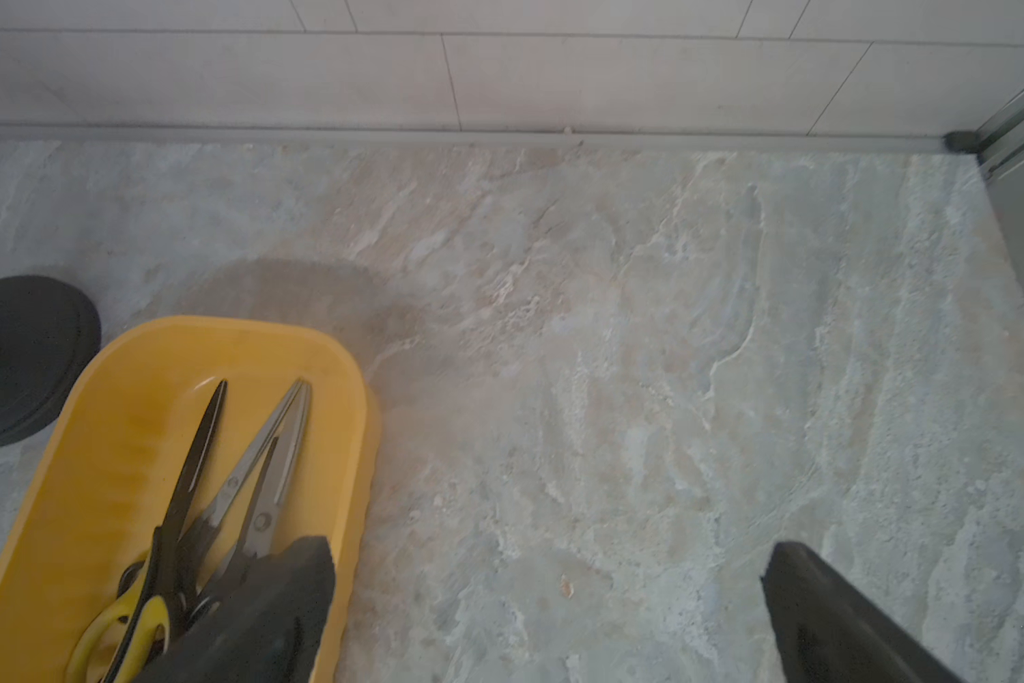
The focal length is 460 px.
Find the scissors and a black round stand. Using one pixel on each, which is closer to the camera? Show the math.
Scissors: pixel (191, 548), depth ≈ 28.5 cm
Black round stand: pixel (4, 351), depth ≈ 31.5 cm
Depths: 28.5 < 31.5
Closer: scissors
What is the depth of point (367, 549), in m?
0.29
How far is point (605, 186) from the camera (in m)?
0.38
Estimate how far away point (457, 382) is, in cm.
32.8
